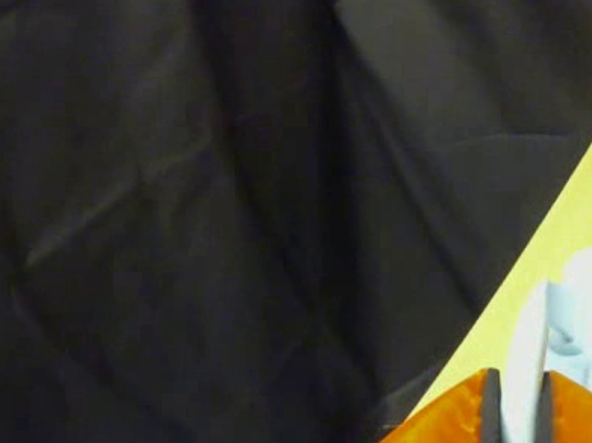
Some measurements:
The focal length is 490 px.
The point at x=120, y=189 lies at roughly 58.6 centimetres from the camera.
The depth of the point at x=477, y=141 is 79.0 centimetres.
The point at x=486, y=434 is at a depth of 9.7 centimetres.
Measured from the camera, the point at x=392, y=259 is 96.4 centimetres away.
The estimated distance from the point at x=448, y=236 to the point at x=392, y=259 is 13.4 centimetres.
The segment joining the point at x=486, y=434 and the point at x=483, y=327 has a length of 42.0 centimetres.
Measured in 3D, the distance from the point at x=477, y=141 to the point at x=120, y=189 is 59.2 centimetres.
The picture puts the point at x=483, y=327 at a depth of 48.0 centimetres.
